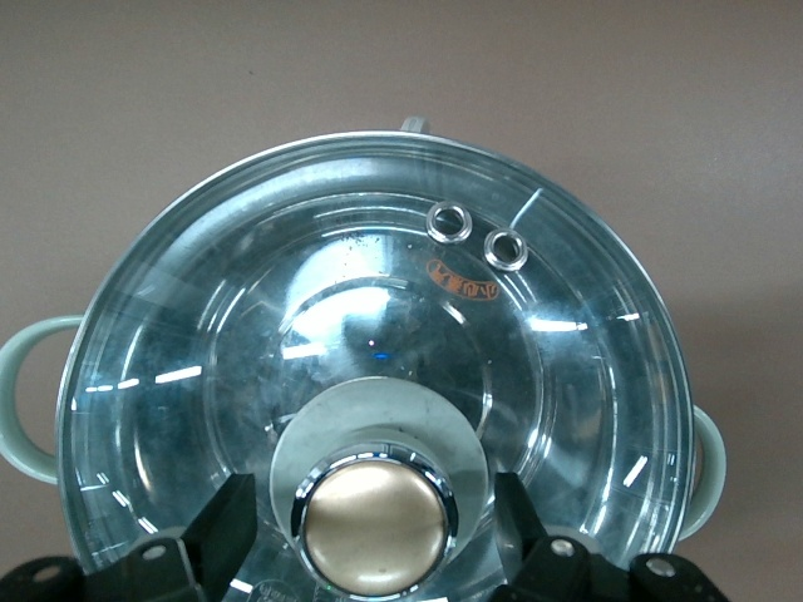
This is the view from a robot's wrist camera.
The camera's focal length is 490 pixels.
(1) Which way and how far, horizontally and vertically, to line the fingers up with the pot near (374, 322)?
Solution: left 0.001 m, then up 0.055 m
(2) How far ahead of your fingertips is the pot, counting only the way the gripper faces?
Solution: roughly 0.020 m
